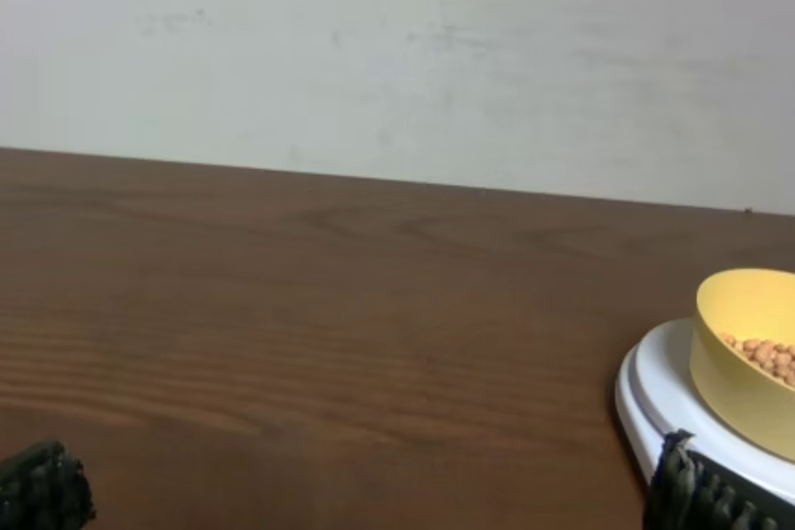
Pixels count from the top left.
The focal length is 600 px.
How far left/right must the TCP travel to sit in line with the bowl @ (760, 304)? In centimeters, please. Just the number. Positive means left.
-22.2
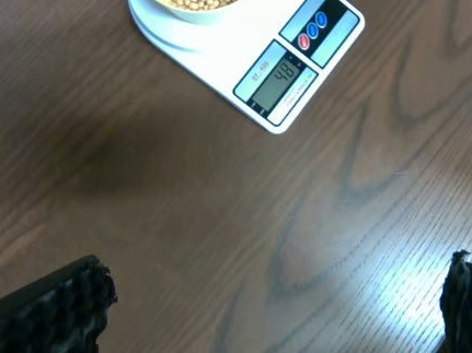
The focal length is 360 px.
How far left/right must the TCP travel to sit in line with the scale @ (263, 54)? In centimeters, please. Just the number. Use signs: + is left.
+1.7
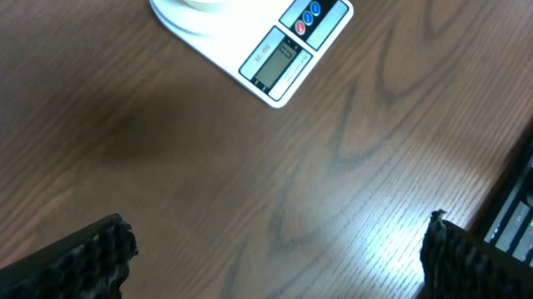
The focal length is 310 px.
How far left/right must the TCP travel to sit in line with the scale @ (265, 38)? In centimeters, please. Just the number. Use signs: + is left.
+1.6
